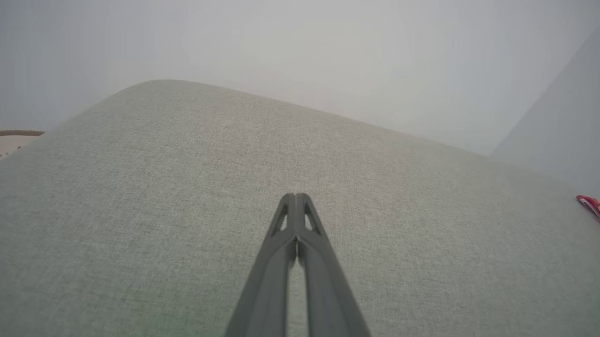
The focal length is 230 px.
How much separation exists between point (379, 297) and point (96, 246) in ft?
0.715

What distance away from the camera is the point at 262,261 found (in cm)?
6.7

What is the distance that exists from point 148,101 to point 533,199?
24.41 inches

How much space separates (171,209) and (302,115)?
0.863 ft

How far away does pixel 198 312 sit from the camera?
149 millimetres

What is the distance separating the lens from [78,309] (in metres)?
0.134

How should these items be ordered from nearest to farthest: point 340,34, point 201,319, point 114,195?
1. point 201,319
2. point 114,195
3. point 340,34

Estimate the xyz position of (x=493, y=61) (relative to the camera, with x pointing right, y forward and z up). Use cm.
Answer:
(50.7, 57.9, 26.0)

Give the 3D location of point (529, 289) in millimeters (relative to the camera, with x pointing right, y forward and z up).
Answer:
(231, 217, -130)

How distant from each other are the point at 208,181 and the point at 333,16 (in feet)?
1.651

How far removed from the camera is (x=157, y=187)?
211 mm

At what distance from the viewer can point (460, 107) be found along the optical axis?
25.95 inches

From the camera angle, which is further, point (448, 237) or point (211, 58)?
point (211, 58)

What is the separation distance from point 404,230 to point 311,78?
0.489 meters

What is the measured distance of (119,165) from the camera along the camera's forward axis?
224mm

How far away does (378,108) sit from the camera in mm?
664

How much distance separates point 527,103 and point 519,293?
69.3 centimetres

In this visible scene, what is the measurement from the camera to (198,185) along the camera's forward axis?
0.732 feet

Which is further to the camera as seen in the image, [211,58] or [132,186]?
[211,58]

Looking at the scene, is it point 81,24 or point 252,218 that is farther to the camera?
point 81,24

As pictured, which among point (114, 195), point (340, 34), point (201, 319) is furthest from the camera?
point (340, 34)

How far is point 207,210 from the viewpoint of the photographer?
20.3cm

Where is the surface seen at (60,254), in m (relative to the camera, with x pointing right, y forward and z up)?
(-0.167, 0.152, -0.066)
